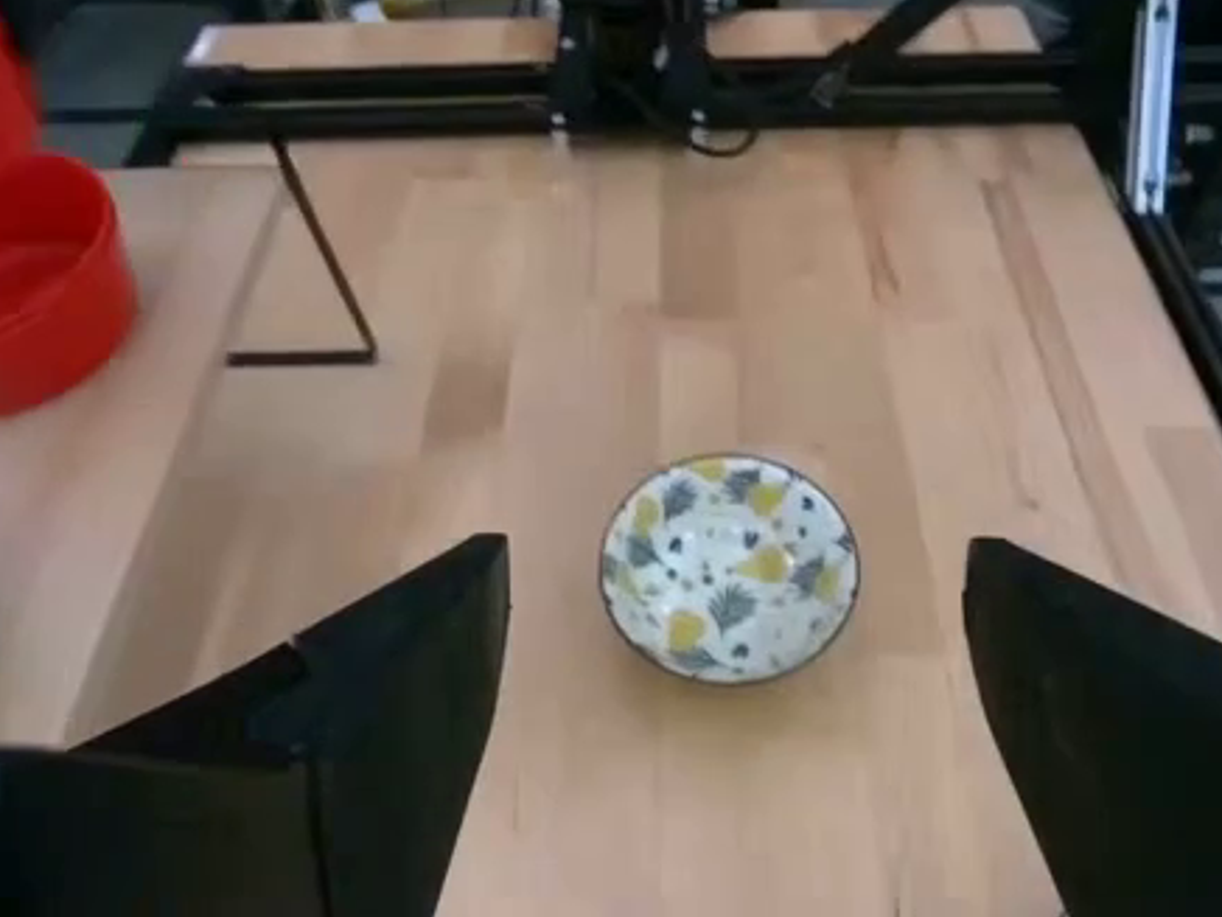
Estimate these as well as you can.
**Judging by the image, how wide do you think the patterned bowl near x=732, y=553 is?**
11.9 centimetres

**From the camera, how far is the patterned bowl near x=732, y=553?**
47.3 centimetres

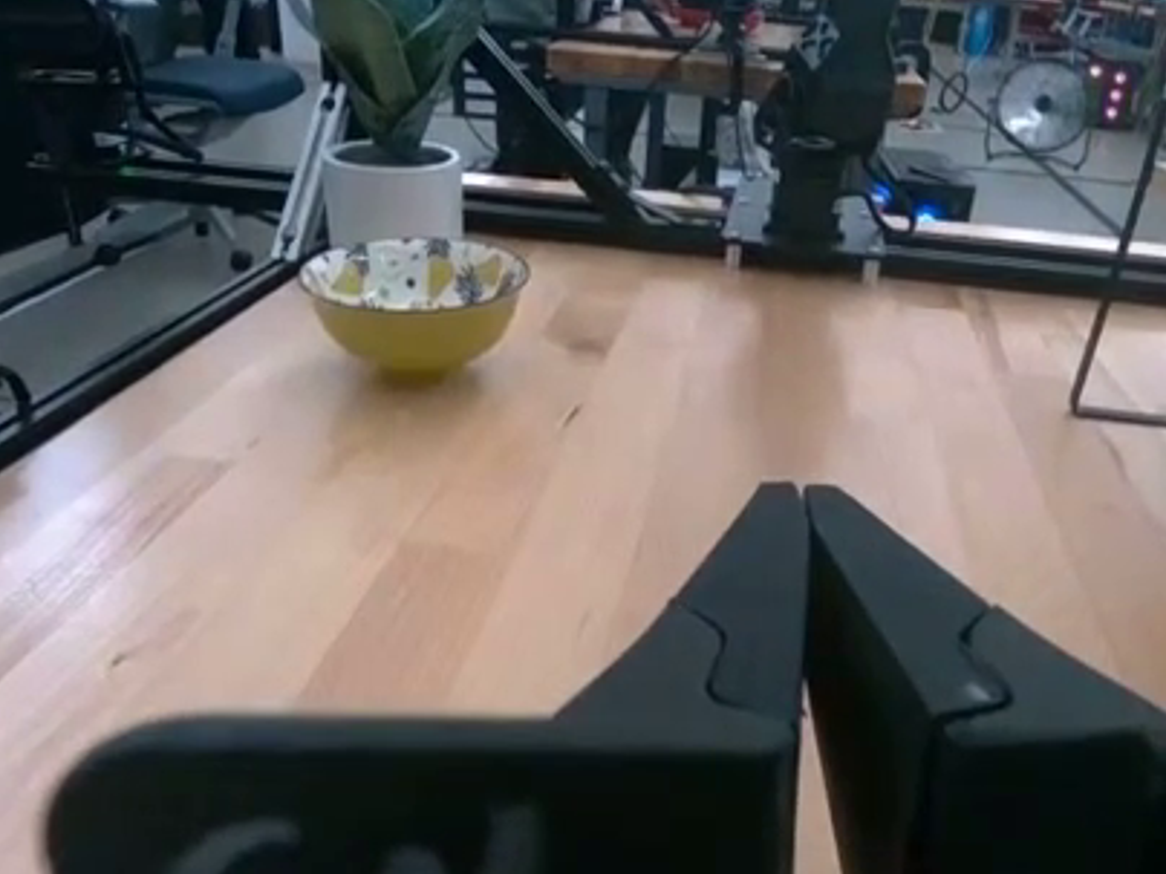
**Judging by the image, how wide do you think the mini bowl near x=379, y=275 is?**
10.3 centimetres

**From the camera, how far is the mini bowl near x=379, y=275?**
56.0 centimetres

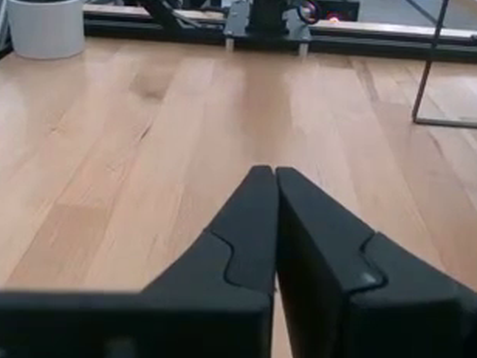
**Judging by the image, how wide do you think the white pot is?**
9.2 centimetres

**From the camera, how far is the white pot?**
64.8 centimetres

